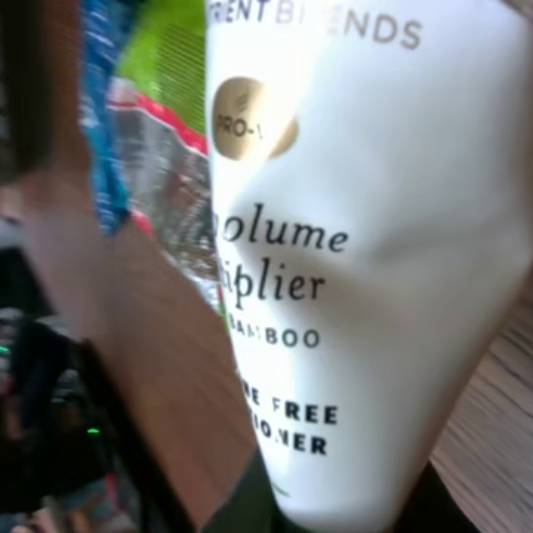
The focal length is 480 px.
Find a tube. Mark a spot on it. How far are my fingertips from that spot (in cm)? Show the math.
Where the fingertips would meet: at (336, 441), depth: about 9.5 cm
Tube: at (390, 102), depth: about 5.9 cm
Ahead = object depth - fingertip depth = 5.9 - 9.5 = -3.6 cm
Right of the fingertips: about 0.7 cm
Down from the fingertips: about -5.5 cm
Distance = sqrt(ahead^2 + right^2 + down^2) = sqrt((-3.6)^2 + 0.7^2 + (-5.5)^2) = 6.6 cm
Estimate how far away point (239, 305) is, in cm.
6.4
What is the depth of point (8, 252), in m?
2.738
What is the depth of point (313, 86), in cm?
6.0
